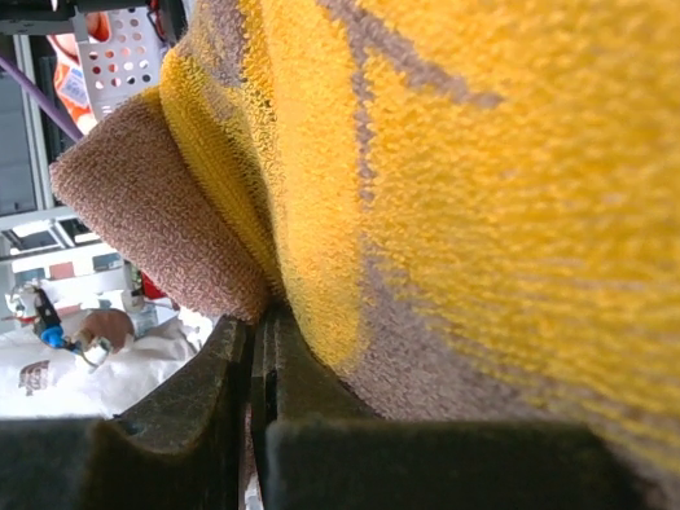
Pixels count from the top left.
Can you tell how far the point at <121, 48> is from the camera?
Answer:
around 0.554 m
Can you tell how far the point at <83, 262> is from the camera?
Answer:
around 2.293 m
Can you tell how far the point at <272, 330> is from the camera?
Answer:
around 0.121 m
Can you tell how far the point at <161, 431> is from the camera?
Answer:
around 0.069 m
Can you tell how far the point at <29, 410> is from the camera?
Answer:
around 1.056 m
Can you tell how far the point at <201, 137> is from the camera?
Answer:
around 0.130 m
